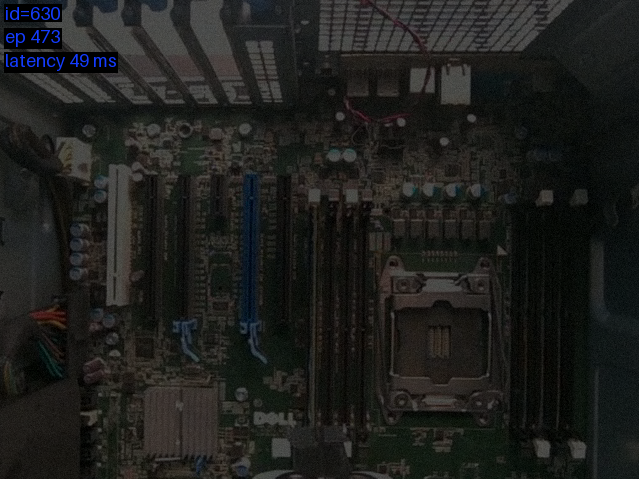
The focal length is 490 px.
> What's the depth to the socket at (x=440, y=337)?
11.8in
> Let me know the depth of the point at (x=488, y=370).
11.7in
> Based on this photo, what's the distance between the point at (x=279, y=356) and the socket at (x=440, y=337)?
3.9in
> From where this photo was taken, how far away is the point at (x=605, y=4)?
8.4in
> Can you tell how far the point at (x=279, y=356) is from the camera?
11.8in
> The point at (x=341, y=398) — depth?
11.7in
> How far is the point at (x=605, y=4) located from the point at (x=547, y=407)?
8.6in
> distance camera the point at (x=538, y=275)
11.9in
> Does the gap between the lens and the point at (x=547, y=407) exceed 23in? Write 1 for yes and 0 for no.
0
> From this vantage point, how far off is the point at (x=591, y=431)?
11.7in
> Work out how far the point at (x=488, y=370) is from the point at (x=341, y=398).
3.6in
